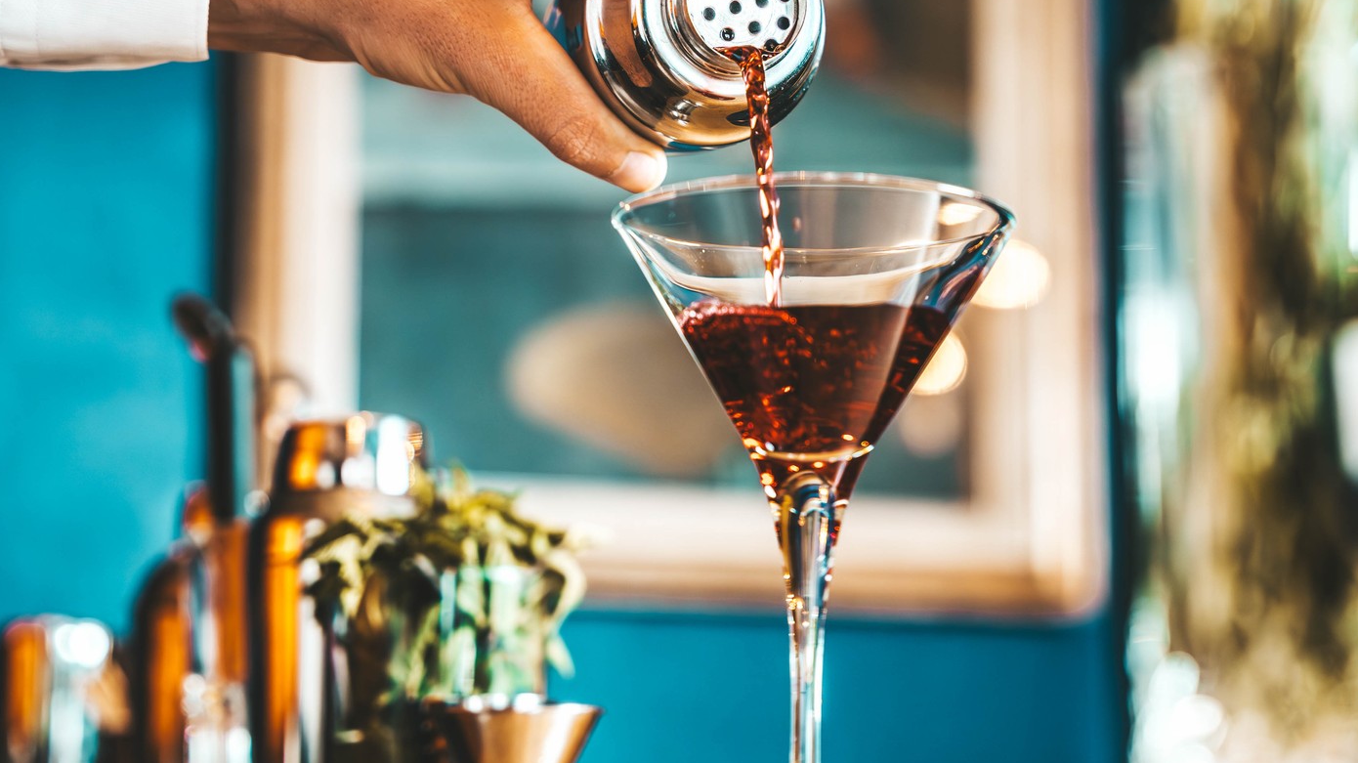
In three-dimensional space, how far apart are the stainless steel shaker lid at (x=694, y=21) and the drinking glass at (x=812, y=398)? 12.1 centimeters
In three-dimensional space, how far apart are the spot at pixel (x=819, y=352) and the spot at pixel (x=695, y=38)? 10.2 centimeters
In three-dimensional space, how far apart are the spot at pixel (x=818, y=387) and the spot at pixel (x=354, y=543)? 19.6 centimeters
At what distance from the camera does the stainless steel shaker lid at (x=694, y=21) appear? 81.7 centimeters
